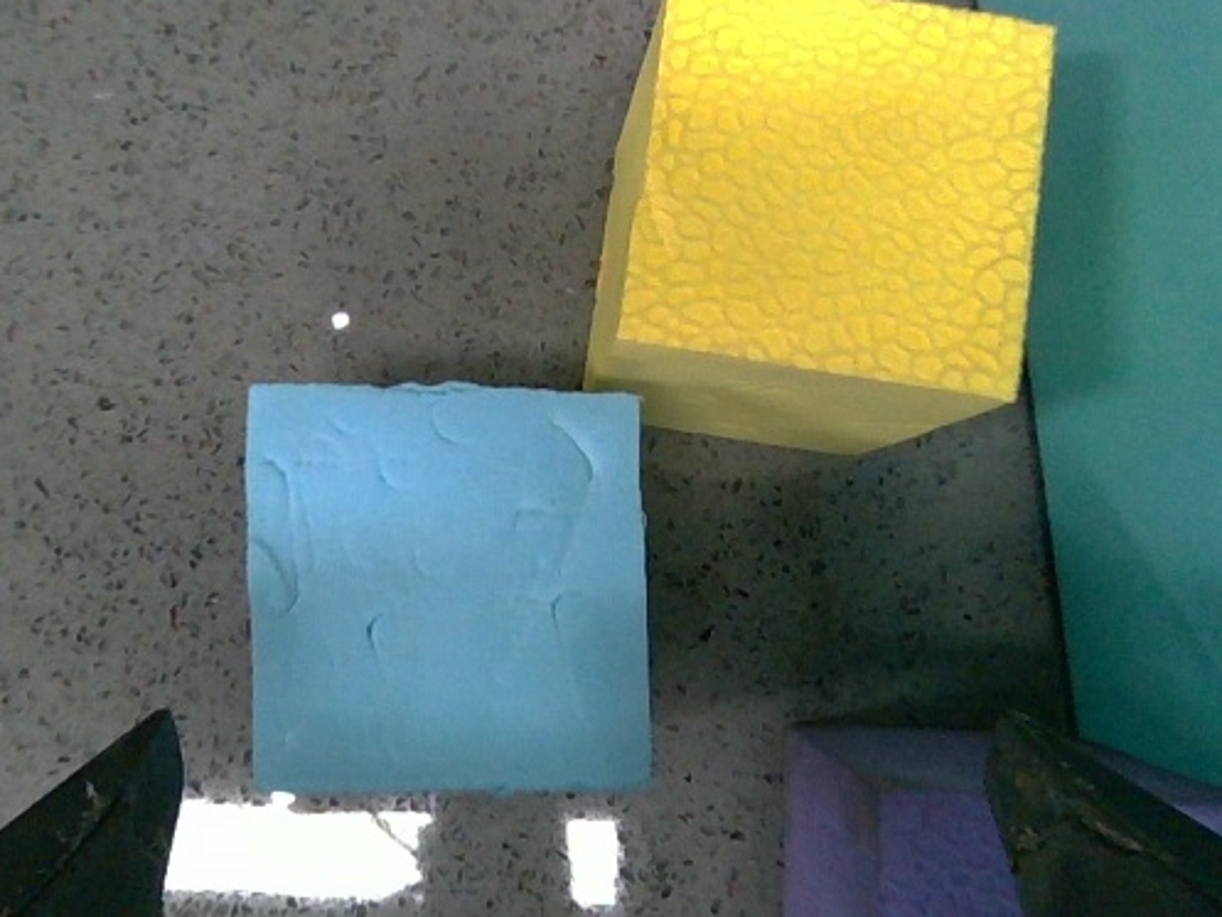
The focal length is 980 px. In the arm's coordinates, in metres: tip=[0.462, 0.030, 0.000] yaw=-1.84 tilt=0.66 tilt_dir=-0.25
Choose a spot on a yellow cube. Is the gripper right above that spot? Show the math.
Yellow cube: at (815, 271)
Spot straight below the gripper: (542, 714)
Error right in the image ≈ 0.038 m
Error up in the image ≈ 0.063 m
Image right, in the arm's axes = (cos(yaw), sin(yaw)) = (cos(-1.84), sin(-1.84)) = (-0.266, -0.964)
Image up, in the arm's axes = (-sin(yaw), cos(yaw)) = (0.964, -0.266)
Move = error right × image right + error up × image up = 0.038 × (-0.266, -0.964) + 0.063 × (0.964, -0.266) = (0.051, -0.053) m
New position = tip + move = (0.462, 0.030) + (0.051, -0.053) = (0.513, -0.023) m
Length of the move = √(0.051² + (-0.053)²) = 0.074 m
Lined up (within 0.02 m)? 0.074 ≥ 0.02, so no
